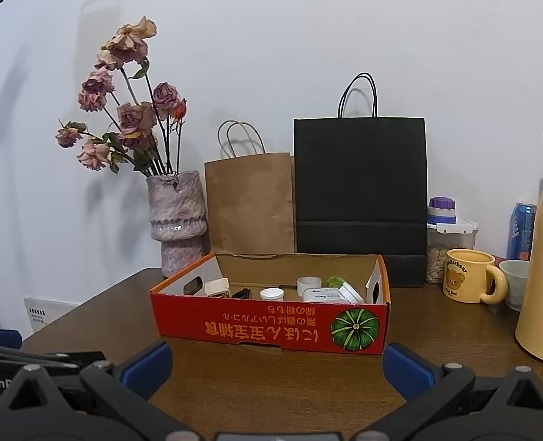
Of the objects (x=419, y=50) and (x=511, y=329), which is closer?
(x=511, y=329)

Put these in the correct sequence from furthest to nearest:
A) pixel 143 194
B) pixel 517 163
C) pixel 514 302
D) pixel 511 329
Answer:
pixel 143 194
pixel 517 163
pixel 514 302
pixel 511 329

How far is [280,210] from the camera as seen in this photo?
2.258ft

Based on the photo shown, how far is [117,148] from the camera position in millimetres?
709

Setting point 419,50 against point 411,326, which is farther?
point 419,50

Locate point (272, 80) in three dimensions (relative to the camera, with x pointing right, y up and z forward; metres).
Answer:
(0.001, 0.333, 0.716)

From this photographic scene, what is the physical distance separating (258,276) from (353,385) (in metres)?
0.355

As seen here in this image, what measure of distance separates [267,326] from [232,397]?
112mm

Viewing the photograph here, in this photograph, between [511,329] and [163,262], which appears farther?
[163,262]

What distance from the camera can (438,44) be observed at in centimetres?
60.5

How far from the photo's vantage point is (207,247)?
30.94 inches

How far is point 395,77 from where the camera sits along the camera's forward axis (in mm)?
647

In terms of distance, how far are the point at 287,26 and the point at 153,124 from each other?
392 millimetres

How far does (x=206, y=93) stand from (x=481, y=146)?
26.37 inches

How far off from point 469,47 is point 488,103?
5.74 inches

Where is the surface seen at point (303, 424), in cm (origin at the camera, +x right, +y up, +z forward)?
(3.0, -18.9, 25.8)

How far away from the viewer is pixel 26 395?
0.192 ft

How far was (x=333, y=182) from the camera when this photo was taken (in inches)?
24.04

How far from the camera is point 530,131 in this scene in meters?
0.577

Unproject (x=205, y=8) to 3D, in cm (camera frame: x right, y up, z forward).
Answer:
(-17.7, 57.6, 72.0)

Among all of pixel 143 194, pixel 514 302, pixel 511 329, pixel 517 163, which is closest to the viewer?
pixel 511 329

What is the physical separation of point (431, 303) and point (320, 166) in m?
0.328

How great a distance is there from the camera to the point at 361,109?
680 millimetres
